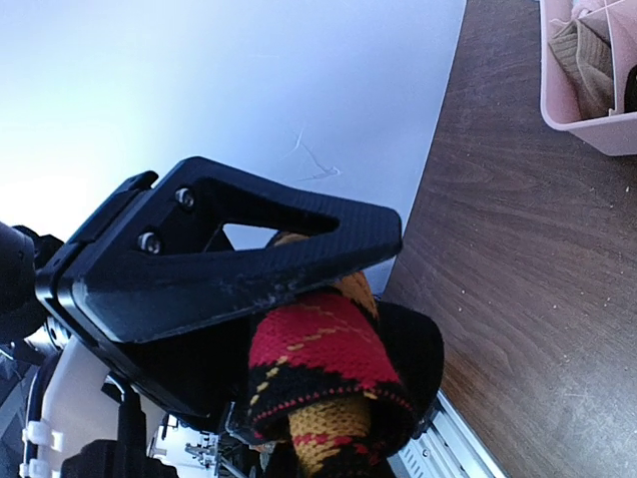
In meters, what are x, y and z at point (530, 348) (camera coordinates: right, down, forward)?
(0.206, 0.107, 0.275)

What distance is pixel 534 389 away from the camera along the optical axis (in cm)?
25.6

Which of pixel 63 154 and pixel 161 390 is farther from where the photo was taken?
pixel 63 154

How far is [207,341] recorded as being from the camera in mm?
114

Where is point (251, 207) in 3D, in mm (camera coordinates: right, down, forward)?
(-20, -9, 100)

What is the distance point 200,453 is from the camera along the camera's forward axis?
308.3cm

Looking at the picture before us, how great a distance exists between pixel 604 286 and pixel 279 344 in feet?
0.94

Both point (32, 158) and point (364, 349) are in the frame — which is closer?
point (364, 349)

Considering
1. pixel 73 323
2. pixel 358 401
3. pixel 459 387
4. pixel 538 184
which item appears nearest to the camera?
pixel 358 401

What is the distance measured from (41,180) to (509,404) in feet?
2.60

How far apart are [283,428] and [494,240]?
368mm

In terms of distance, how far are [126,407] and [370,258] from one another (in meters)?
0.09

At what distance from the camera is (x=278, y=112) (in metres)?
0.54

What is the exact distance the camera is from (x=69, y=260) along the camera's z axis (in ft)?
0.26

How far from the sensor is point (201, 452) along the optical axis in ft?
10.19

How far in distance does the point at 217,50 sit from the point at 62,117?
12.18 inches

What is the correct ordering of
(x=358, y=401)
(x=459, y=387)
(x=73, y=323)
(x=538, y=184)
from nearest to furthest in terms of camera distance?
(x=358, y=401) < (x=73, y=323) < (x=538, y=184) < (x=459, y=387)

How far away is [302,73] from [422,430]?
0.58 meters

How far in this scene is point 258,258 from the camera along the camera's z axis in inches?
2.91

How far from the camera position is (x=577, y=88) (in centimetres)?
21.5

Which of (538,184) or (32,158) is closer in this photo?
(538,184)

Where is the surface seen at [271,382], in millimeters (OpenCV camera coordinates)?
(-9, 29, 64)

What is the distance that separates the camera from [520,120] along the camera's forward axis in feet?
1.13
